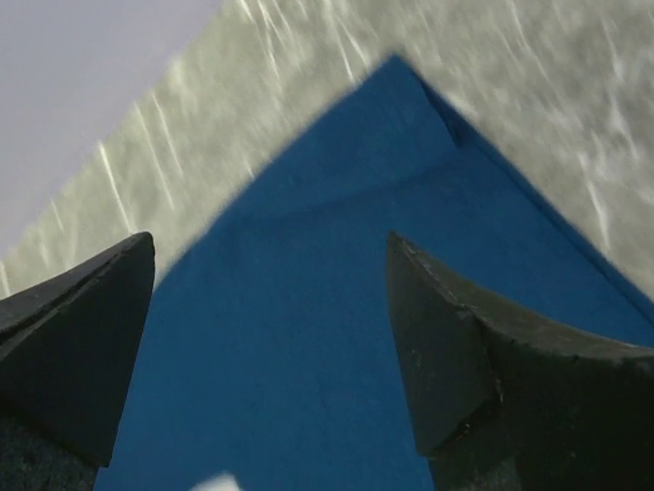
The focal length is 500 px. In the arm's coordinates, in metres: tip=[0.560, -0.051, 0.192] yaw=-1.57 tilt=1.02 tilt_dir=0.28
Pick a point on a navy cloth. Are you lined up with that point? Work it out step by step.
Navy cloth: at (267, 383)
Going straight down, the gripper lands at: (391, 238)
Gap right in the image: about -0.084 m
Gap up in the image: about -0.099 m
Image right, in the arm's axes = (cos(yaw), sin(yaw)) = (cos(-1.57), sin(-1.57)) = (0.001, -1.000)
Image up, in the arm's axes = (-sin(yaw), cos(yaw)) = (1.000, 0.001)
Move = gap right * image right + gap up * image up = -0.084 * (0.001, -1.000) + (-0.099) * (1.000, 0.001) = (-0.099, 0.084) m
Target = tip + move = (0.560, -0.051) + (-0.099, 0.084) = (0.461, 0.033) m
Distance to move = sqrt((-0.099)^2 + 0.084^2) = 0.130 m
Lined up (within 0.02 m)? 0.130 >= 0.02, so no
